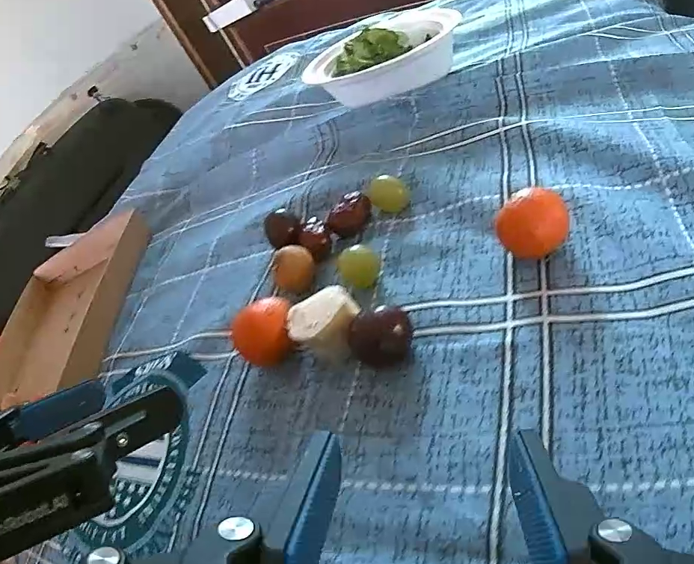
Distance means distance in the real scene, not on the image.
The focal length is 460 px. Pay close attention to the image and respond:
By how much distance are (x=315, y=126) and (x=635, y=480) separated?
0.363 metres

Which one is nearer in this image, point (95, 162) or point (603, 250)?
point (603, 250)

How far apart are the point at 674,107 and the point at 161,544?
39.4 cm

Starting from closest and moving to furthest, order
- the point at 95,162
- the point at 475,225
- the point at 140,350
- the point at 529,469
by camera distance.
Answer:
the point at 529,469 → the point at 475,225 → the point at 140,350 → the point at 95,162

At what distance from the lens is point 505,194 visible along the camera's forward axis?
0.237 meters

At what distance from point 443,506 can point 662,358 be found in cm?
9.8

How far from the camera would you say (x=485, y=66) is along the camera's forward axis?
1.120 feet

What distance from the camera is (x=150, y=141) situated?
51.35 inches

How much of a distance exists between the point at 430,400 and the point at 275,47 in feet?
3.998

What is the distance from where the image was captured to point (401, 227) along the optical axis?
0.264 m

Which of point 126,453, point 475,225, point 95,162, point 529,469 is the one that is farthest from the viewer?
point 95,162

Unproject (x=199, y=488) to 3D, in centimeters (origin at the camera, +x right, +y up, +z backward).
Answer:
(-7.7, -9.9, -20.5)

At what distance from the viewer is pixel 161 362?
28.6 centimetres

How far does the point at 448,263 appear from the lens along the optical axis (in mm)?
227

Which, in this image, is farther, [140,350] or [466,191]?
[140,350]

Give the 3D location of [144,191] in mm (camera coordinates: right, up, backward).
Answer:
(-239, 108, -499)

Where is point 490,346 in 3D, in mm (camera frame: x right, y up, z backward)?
(58, -26, -181)

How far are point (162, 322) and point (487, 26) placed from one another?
0.439 metres

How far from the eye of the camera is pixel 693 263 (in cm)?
15.4

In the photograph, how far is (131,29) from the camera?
1405mm

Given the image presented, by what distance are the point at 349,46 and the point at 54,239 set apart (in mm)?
872

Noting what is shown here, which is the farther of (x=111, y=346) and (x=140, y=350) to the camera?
(x=111, y=346)

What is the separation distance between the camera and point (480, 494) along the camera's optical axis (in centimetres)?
14.1
